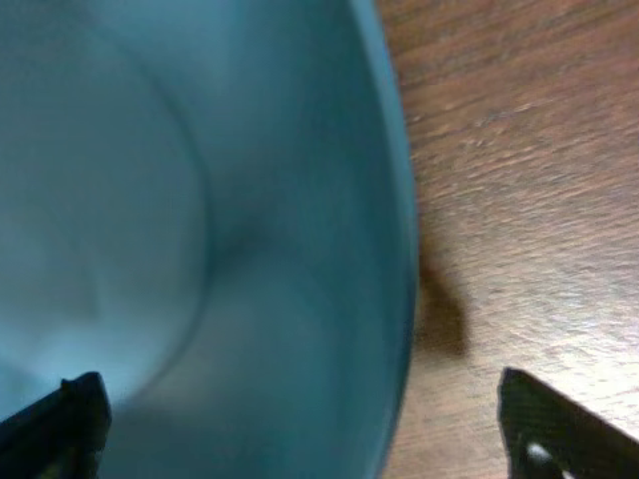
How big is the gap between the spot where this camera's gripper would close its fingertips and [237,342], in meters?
0.03

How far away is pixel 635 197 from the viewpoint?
0.329ft

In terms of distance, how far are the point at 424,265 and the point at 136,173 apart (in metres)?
0.08

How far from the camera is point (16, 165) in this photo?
0.11m

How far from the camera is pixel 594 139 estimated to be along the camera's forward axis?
0.323ft

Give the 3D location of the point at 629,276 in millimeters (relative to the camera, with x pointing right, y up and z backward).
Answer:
(72, -9, -104)

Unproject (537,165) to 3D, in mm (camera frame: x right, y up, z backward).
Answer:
(49, 17, -101)

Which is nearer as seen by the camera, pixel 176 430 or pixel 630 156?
pixel 630 156

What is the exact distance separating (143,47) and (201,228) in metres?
0.05

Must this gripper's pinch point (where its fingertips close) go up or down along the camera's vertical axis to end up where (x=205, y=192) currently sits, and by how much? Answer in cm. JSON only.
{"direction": "up", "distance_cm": 4.6}

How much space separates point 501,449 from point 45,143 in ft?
0.47

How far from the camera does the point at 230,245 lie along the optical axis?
110mm

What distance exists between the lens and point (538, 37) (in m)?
0.10

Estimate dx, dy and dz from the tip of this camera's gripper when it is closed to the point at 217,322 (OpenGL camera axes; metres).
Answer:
(-0.021, 0.012, -0.020)

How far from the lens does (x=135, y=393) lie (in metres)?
0.12

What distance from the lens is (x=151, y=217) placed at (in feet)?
0.36

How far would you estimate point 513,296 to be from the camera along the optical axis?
0.352 feet

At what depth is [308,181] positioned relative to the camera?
101 mm

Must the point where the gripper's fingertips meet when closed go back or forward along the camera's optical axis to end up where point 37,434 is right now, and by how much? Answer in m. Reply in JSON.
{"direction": "back", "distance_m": 0.025}

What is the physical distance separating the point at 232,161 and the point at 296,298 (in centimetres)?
3.7

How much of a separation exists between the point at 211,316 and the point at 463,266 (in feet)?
0.22

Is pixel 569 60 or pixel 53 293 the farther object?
pixel 53 293

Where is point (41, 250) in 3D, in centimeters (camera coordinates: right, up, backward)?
(-7.7, -0.3, -11.5)

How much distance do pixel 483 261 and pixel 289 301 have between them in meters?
0.05

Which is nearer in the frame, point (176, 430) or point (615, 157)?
point (615, 157)
